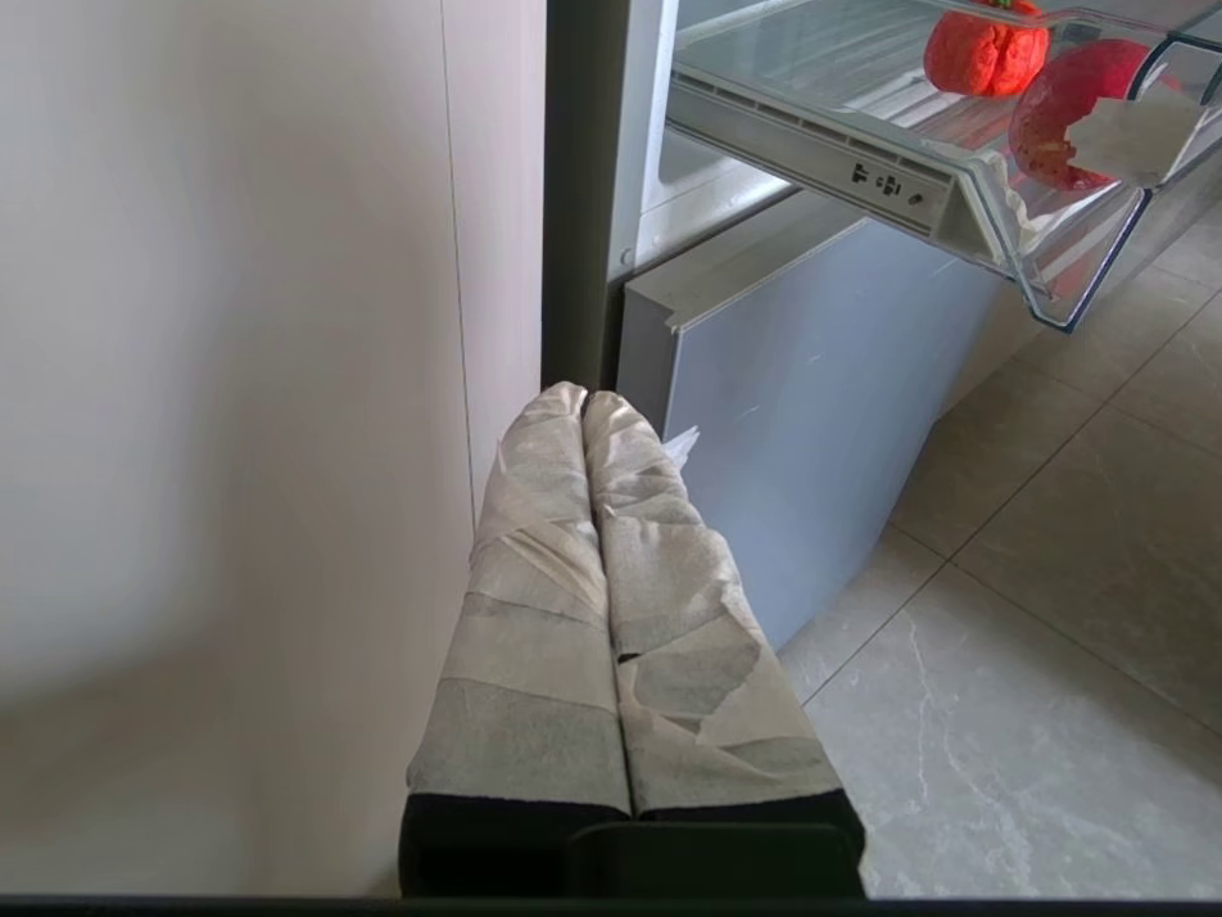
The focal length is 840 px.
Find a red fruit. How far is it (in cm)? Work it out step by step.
Position in the image: (1086, 77)
Edges: (1051, 187), (1093, 41)
Size in the image = √((1093 - 1051)² + (187 - 41)²) = 152 px
True size ≈ 8.5 cm
Depth = focal length · true size / size in the image = 840 · 8.5 / 152 = 47.0 cm
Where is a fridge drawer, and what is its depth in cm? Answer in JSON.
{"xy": [790, 103], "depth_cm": 46.6}
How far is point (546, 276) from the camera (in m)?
0.578
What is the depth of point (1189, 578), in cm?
137.2
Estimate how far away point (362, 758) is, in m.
0.736
